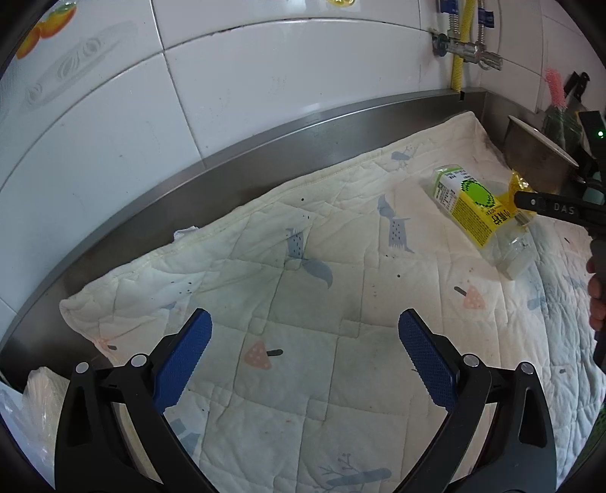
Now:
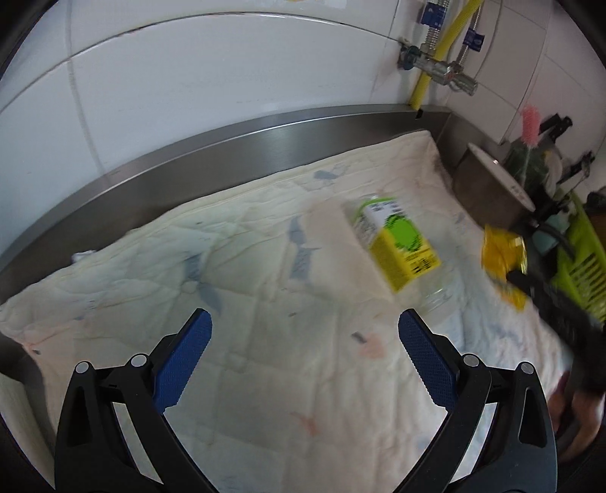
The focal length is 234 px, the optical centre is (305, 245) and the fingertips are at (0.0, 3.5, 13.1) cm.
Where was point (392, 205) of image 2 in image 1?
[462, 173]
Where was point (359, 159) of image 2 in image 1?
[423, 141]
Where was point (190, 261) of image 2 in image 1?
[292, 239]
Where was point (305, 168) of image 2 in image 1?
[383, 150]
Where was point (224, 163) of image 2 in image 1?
[313, 147]
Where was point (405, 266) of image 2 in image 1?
[486, 219]
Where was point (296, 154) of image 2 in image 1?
[371, 139]
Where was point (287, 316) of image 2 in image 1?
[393, 278]
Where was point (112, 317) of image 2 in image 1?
[210, 302]
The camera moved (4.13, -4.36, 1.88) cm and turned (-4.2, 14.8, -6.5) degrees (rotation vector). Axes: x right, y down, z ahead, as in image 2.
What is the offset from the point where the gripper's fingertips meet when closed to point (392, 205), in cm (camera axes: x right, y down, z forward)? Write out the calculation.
Same point in image 1: (462, 173)
Lens distortion: too large to triangulate
Estimated depth ≈ 25.3 cm
Right of the camera ≈ 10.0 cm
Down from the camera ≈ -4.6 cm
Offset = (right, down, depth) - fingertips = (10.0, -4.6, 25.3) - (0.0, 3.5, 13.1) = (10.0, -8.1, 12.2) cm
Between the fingers? no
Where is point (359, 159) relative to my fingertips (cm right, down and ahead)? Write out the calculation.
Same point in image 1: (423, 141)
Lens distortion: too large to triangulate
Estimated depth ≈ 30.5 cm
Right of the camera ≈ 7.6 cm
Down from the camera ≈ -12.0 cm
Offset = (right, down, depth) - fingertips = (7.6, -12.0, 30.5) - (0.0, 3.5, 13.1) = (7.6, -15.5, 17.4) cm
Between the fingers? no
